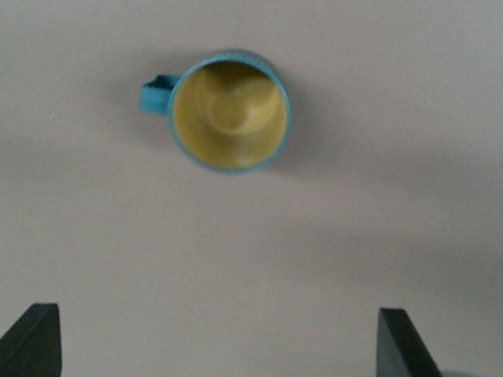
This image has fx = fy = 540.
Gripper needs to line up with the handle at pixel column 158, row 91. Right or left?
left
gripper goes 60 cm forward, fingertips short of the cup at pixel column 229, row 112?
Nope.
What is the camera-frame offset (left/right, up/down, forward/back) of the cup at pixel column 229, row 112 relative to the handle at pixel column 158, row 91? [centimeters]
4.5 right, 1.3 down and 8.7 forward
